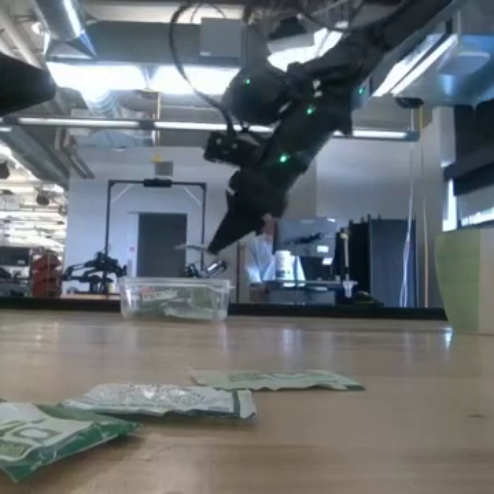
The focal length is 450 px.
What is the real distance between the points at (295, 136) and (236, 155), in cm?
6.8
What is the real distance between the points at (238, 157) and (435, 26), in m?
0.25
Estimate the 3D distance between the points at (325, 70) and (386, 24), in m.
0.08
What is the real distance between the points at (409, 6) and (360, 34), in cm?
5.8
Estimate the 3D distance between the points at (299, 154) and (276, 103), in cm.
6.9
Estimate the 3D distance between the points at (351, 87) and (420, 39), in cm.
10.1
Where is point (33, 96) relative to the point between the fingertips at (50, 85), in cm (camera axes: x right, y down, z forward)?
-1.6, 0.6, 0.8
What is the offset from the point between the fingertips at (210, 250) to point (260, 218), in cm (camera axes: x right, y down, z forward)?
5.4, -3.6, -4.5
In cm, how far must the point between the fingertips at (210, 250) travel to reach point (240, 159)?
11.4
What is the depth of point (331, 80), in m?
0.49
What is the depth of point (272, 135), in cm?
51.3
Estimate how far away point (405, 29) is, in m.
0.47
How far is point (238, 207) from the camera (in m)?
0.52
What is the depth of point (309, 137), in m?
0.49
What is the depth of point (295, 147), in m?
0.50
